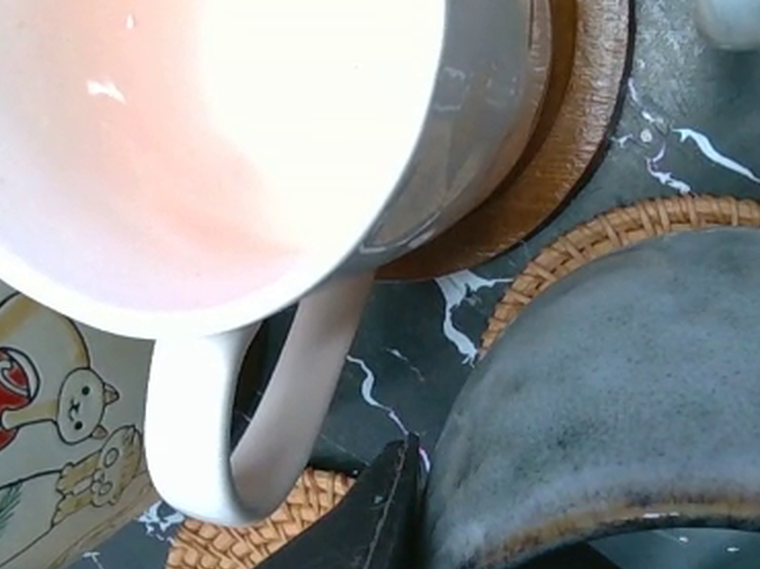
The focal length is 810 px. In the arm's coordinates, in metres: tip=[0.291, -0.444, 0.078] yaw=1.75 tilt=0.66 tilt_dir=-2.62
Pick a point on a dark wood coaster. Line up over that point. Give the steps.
Dark wood coaster: at (582, 38)
Spot straight below the gripper: (512, 382)
Error right in the picture ≈ 0.016 m
Error up in the picture ≈ 0.078 m
Picture right, in the arm's axes = (cos(yaw), sin(yaw)) = (cos(1.75), sin(1.75)) = (-0.178, 0.984)
Picture up, in the arm's axes = (-sin(yaw), cos(yaw)) = (-0.984, -0.178)
Move = error right * picture right + error up * picture up = 0.016 * (-0.178, 0.984) + 0.078 * (-0.984, -0.178) = (-0.080, 0.002) m
New position = tip + move = (0.291, -0.444) + (-0.080, 0.002) = (0.211, -0.442) m
Distance to move = sqrt((-0.080)^2 + 0.002^2) = 0.080 m
Already lined up (within 0.02 m)? 0.080 >= 0.02, so no
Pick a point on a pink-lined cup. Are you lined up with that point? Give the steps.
Pink-lined cup: at (169, 48)
Spot straight below the gripper: (512, 382)
Error right in the picture ≈ -0.053 m
Error up in the picture ≈ 0.074 m
Picture right, in the arm's axes = (cos(yaw), sin(yaw)) = (cos(1.75), sin(1.75)) = (-0.178, 0.984)
Picture up, in the arm's axes = (-sin(yaw), cos(yaw)) = (-0.984, -0.178)
Move = error right * picture right + error up * picture up = -0.053 * (-0.178, 0.984) + 0.074 * (-0.984, -0.178) = (-0.063, -0.065) m
New position = tip + move = (0.291, -0.444) + (-0.063, -0.065) = (0.228, -0.509) m
Distance to move = sqrt((-0.063)^2 + (-0.065)^2) = 0.091 m
Lined up (within 0.02 m)? 0.091 >= 0.02, so no
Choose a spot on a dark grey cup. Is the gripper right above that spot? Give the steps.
Dark grey cup: at (744, 376)
Spot straight below the gripper: (512, 382)
Error right in the picture ≈ 0.046 m
Error up in the picture ≈ 0.030 m
Picture right, in the arm's axes = (cos(yaw), sin(yaw)) = (cos(1.75), sin(1.75)) = (-0.178, 0.984)
Picture up, in the arm's axes = (-sin(yaw), cos(yaw)) = (-0.984, -0.178)
Move = error right * picture right + error up * picture up = 0.046 * (-0.178, 0.984) + 0.030 * (-0.984, -0.178) = (-0.038, 0.040) m
New position = tip + move = (0.291, -0.444) + (-0.038, 0.040) = (0.253, -0.404) m
Distance to move = sqrt((-0.038)^2 + 0.040^2) = 0.055 m
Lined up (within 0.02 m)? 0.055 >= 0.02, so no
